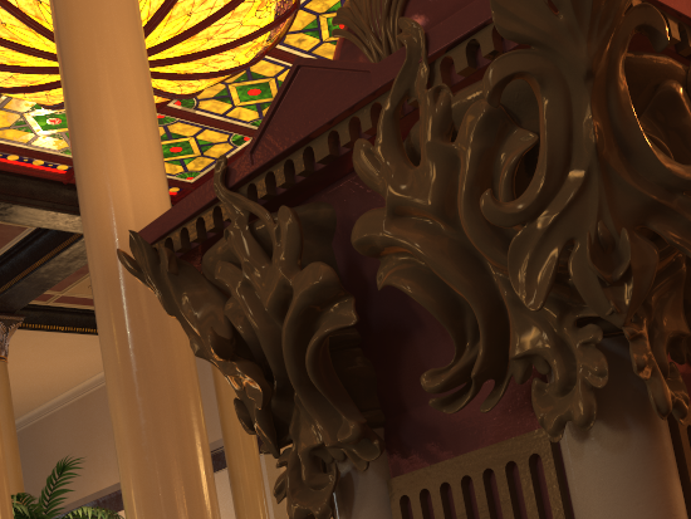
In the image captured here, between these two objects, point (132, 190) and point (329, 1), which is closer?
point (132, 190)

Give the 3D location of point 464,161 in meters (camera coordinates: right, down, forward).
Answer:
(0.07, -0.06, 0.67)

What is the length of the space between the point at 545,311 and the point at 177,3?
8056 mm

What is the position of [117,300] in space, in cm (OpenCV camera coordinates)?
(-87, 17, 445)

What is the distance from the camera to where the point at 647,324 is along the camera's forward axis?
0.65 meters

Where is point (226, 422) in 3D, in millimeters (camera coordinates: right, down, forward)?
(-1237, 1724, 11755)

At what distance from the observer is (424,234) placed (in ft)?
2.26

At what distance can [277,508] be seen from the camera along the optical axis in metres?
15.4

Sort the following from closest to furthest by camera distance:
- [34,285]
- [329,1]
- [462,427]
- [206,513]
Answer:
[462,427] < [206,513] < [329,1] < [34,285]

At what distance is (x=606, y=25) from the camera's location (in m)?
0.62

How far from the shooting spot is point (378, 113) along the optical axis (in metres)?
0.73

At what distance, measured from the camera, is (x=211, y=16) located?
8.65 m

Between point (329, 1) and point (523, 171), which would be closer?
point (523, 171)

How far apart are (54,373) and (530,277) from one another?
18.5 meters

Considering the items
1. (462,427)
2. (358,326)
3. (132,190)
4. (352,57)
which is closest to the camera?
(462,427)

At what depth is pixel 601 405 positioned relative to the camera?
2.15 ft

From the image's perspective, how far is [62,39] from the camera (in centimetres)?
487

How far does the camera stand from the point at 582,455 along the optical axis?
0.66 m

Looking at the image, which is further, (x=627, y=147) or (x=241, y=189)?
(x=241, y=189)

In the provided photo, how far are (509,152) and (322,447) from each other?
27 cm

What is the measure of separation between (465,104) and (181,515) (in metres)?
3.71

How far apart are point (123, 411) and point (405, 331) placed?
3690mm

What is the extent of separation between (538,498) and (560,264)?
156 mm
